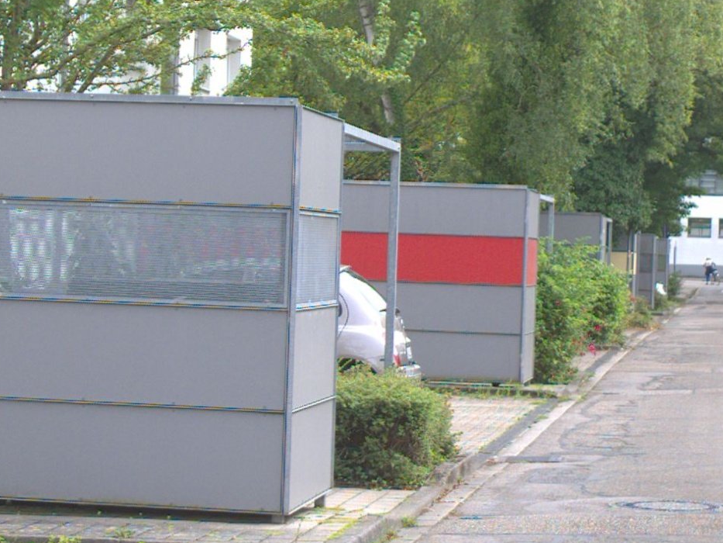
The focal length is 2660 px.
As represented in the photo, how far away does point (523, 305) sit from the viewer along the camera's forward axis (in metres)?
30.2

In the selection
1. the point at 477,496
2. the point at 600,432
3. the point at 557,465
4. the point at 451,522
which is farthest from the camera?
the point at 600,432

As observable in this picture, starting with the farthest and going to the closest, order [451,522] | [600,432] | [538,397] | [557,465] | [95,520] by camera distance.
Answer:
[538,397]
[600,432]
[557,465]
[451,522]
[95,520]

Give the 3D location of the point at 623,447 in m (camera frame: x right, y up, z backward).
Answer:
(2.14, -1.44, -21.87)

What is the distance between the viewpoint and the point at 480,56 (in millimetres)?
46007

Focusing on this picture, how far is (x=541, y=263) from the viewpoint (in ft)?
98.9

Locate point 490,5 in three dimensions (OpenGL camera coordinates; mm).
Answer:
(2308, 4758, -48046)

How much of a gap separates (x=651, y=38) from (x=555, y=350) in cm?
1237

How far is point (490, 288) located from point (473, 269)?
28 centimetres

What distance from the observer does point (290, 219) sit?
14271 millimetres

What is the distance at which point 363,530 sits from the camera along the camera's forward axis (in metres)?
14.0

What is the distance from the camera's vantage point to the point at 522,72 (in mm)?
46506

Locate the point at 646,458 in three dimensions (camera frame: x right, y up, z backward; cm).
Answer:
(222, -145, -2084)

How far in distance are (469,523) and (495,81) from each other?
34.0 meters

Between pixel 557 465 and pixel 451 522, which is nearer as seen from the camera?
pixel 451 522

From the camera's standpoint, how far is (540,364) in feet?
98.8

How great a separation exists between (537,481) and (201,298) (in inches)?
196

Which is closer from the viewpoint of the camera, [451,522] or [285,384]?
[285,384]

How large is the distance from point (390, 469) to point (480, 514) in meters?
1.45

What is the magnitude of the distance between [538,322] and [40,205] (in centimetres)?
1614

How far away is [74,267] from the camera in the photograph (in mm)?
14446

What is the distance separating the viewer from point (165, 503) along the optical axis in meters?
14.4
